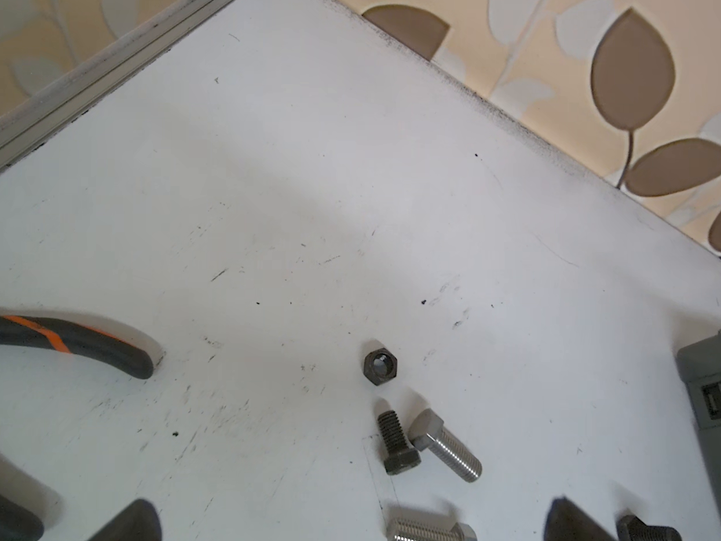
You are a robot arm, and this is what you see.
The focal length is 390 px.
Operator: Camera's view: is rightward or leftward the way to push the silver screw located at (431, 435) so it ends up touching the black screw located at (643, 537)?
A: rightward
B: leftward
Robot: A: rightward
Operator: Numbering the items starting from the image's left edge, which gets number 1, the black screw located at (643, 537) or the silver screw located at (431, 435)?
A: the silver screw
B: the black screw
Robot: A: the silver screw
